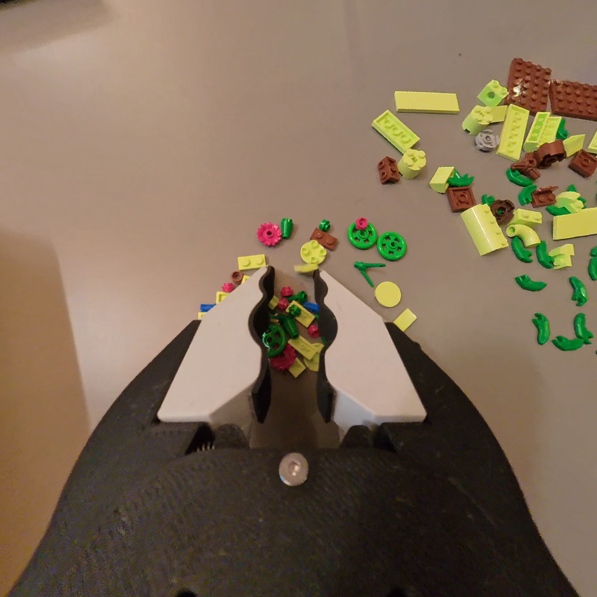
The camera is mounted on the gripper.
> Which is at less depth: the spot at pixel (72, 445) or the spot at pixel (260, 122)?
the spot at pixel (72, 445)
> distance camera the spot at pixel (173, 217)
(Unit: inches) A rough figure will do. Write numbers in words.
six inches
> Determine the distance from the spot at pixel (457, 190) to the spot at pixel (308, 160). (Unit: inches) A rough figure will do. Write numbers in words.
four inches
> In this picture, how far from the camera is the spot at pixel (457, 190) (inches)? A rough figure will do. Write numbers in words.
seven inches
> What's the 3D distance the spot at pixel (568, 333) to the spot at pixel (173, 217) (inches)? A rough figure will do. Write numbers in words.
ten inches
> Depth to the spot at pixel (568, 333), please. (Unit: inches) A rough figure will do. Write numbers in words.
six inches
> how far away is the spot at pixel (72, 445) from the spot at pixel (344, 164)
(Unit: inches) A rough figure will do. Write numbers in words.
nine inches
